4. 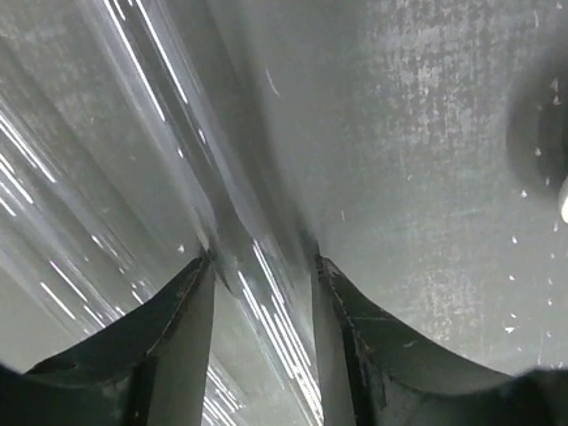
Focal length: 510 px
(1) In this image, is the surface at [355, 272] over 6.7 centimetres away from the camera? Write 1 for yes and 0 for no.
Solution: 1
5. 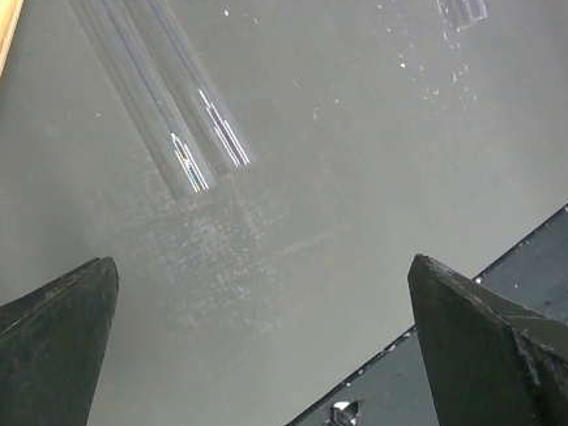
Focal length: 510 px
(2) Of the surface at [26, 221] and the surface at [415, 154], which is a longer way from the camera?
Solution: surface at [415, 154]
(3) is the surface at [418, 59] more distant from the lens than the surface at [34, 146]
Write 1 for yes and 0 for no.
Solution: 1
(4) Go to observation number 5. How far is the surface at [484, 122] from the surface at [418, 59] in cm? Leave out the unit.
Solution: 6.4
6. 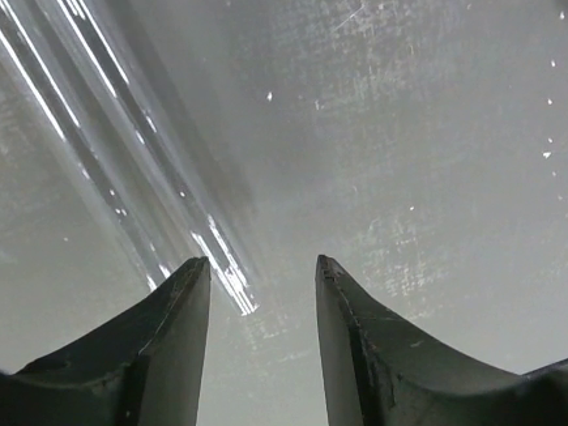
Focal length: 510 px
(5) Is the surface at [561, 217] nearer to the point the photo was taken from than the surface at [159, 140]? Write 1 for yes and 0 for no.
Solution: 0
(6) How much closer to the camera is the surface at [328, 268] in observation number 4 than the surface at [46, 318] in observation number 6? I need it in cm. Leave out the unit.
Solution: 5.0
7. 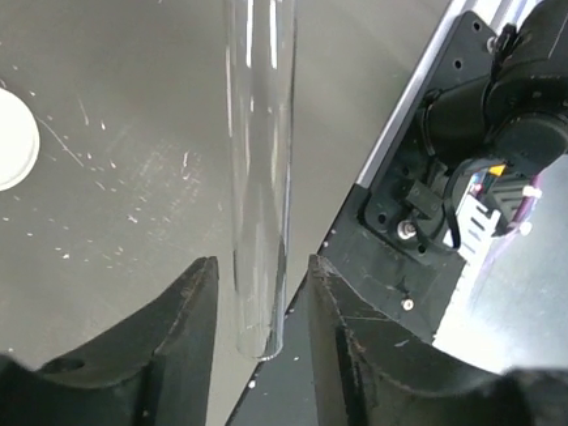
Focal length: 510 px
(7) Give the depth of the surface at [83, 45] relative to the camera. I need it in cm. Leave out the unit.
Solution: 28.1
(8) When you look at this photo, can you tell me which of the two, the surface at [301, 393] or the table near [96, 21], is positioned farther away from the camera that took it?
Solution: surface at [301, 393]
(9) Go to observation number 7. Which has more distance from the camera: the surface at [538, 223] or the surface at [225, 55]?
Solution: surface at [538, 223]
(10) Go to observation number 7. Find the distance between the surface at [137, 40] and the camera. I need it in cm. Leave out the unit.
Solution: 29.6
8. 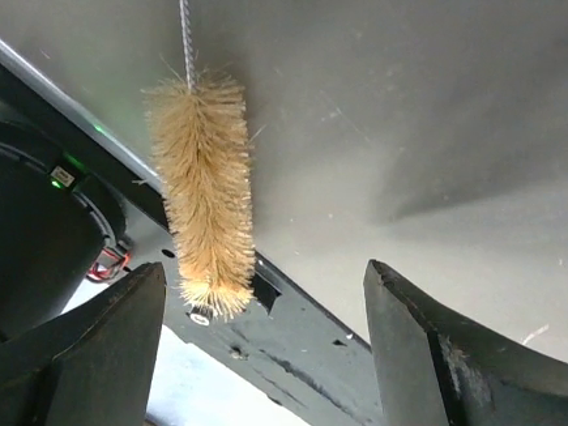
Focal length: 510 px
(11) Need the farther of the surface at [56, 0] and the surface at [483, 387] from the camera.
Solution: surface at [56, 0]
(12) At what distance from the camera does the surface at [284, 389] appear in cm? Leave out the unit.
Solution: 30.1
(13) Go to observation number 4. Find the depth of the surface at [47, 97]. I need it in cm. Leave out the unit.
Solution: 12.1
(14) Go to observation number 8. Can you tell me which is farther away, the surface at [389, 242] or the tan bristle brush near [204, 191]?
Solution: surface at [389, 242]
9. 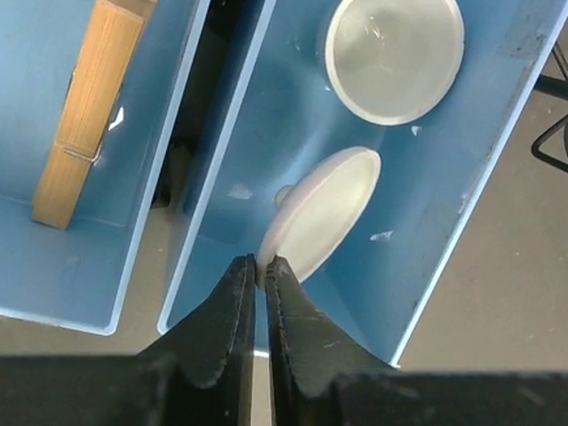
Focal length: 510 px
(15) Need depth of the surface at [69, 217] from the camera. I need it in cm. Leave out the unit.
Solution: 17.3
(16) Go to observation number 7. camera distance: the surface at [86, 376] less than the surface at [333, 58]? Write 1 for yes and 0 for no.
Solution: 1
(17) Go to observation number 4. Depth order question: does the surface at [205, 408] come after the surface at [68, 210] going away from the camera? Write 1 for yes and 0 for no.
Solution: 1
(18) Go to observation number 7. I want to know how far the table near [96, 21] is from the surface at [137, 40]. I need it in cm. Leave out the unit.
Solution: 2.5
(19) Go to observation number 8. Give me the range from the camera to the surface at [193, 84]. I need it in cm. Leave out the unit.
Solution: 13.0
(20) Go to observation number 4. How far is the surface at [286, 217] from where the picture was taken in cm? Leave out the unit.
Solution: 14.4
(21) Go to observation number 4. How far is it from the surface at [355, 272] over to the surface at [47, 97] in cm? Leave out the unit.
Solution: 9.8
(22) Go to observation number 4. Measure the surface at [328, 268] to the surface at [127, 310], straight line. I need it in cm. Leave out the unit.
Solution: 6.6
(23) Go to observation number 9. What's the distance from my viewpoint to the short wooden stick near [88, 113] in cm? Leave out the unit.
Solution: 14.5
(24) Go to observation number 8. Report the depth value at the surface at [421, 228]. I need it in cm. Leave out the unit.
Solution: 15.2
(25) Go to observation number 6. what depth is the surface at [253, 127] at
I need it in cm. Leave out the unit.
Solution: 16.2
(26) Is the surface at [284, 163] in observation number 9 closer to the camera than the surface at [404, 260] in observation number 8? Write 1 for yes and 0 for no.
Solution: 0
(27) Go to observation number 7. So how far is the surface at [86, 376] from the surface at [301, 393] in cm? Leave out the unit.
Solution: 28.7
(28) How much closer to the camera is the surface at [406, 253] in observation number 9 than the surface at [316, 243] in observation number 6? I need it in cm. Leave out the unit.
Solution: 2.8
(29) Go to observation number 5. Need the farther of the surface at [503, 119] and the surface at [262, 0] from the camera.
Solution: surface at [503, 119]
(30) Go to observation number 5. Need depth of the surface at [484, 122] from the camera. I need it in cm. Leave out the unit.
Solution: 33.1
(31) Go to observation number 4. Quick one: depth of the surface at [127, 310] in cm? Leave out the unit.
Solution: 15.6
